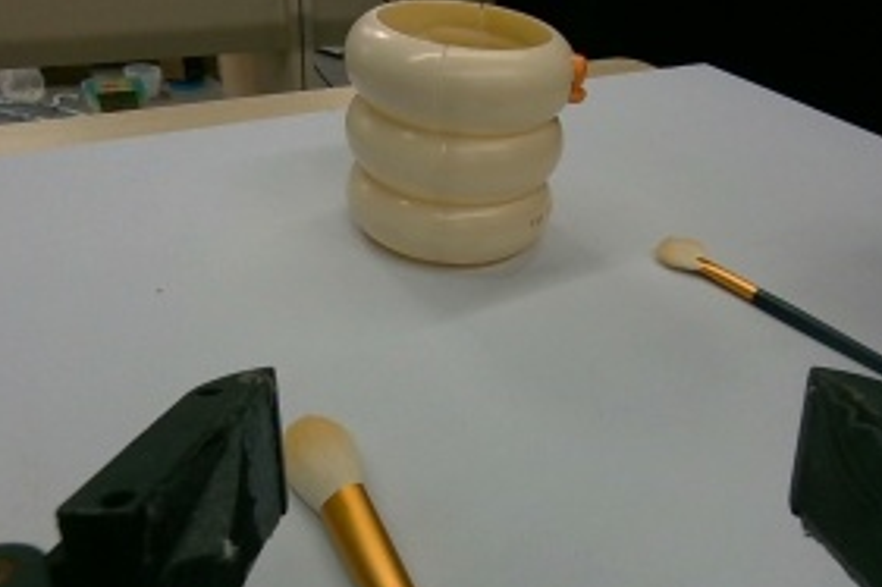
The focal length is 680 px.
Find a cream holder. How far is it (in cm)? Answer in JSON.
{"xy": [466, 73], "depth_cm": 26.8}
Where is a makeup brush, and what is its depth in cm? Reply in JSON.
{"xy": [682, 255], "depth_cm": 35.1}
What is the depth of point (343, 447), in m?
0.222
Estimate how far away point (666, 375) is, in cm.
28.5
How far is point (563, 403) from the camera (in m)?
0.265
